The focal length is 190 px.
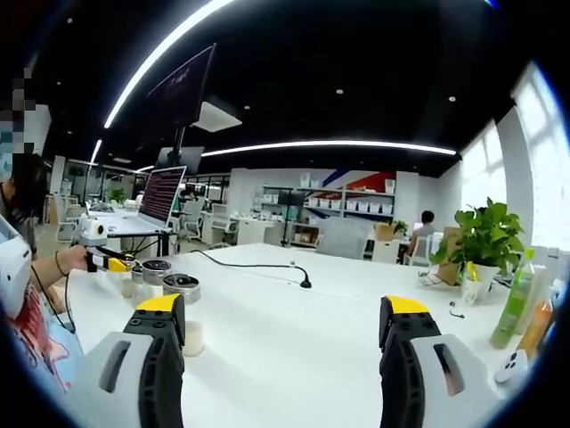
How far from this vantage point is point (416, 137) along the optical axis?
9.569 ft

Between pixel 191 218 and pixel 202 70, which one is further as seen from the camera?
pixel 191 218

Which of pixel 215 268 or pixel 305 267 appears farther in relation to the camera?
pixel 305 267

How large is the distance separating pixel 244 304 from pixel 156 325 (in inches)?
15.20

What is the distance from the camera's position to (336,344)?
0.27 m

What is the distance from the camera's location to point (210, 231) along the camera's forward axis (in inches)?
158.91

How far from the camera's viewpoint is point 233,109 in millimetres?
2804

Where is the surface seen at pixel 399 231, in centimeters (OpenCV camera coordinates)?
(197.6, 31.6, 274.5)

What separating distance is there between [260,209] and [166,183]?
16.193ft

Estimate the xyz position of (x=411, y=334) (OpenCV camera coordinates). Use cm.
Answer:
(5.8, 5.5, 5.6)

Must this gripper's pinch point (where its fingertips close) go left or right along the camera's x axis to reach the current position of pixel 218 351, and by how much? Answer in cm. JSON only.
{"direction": "left", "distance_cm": 11.4}

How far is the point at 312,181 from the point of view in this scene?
5538 mm

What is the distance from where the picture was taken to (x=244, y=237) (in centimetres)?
383.3

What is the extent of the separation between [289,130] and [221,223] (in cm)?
249.8

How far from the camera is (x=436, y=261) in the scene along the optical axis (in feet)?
1.99

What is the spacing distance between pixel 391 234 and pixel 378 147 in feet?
8.63

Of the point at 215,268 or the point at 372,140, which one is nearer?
the point at 215,268

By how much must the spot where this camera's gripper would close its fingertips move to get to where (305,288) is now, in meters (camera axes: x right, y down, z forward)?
(0.058, 0.186, 0.435)

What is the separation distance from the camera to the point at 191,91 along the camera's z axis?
50.7cm

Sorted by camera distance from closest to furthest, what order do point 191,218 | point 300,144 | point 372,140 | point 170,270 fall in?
1. point 170,270
2. point 191,218
3. point 372,140
4. point 300,144

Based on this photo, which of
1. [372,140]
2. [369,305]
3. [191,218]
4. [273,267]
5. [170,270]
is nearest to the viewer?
[170,270]

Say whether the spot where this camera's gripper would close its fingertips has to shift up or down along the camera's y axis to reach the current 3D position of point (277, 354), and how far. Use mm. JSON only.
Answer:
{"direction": "down", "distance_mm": 175}

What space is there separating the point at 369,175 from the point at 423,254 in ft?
11.32

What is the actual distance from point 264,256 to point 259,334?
2.137ft

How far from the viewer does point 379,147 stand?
406.9 cm

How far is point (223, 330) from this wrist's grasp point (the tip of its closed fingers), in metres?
0.26

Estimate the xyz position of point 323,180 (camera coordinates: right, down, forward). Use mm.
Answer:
(1201, -961, 5445)
